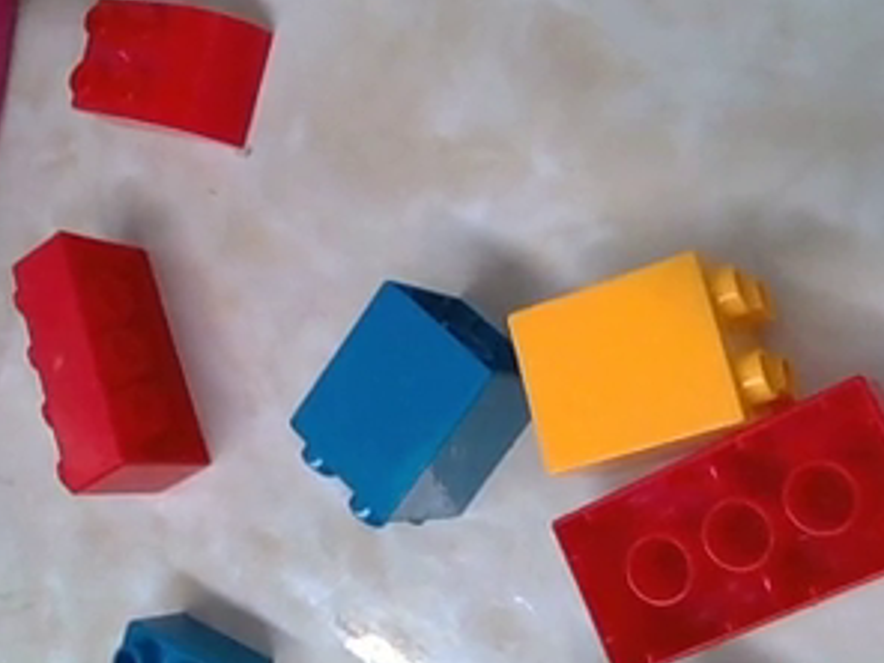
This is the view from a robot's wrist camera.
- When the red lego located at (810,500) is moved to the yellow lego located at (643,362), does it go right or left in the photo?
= left
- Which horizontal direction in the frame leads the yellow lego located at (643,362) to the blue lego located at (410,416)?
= left
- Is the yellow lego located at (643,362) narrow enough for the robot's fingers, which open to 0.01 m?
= No
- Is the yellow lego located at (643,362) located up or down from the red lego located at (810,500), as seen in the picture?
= up
